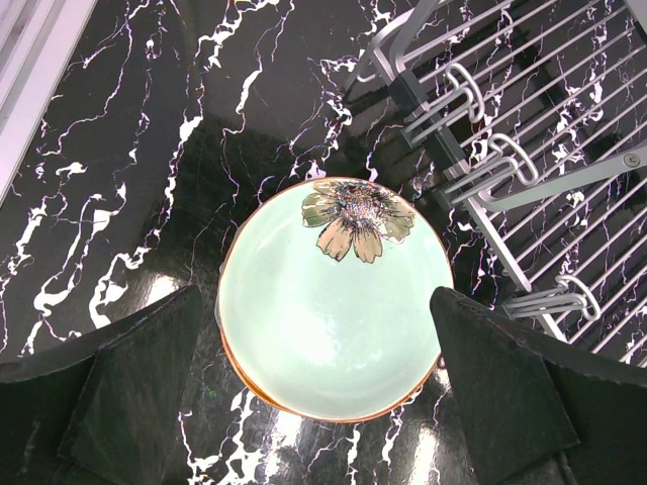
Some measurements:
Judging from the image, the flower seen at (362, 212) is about 10 cm long.
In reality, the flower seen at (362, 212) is 6 cm wide.
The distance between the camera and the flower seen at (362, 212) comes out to 34 cm.
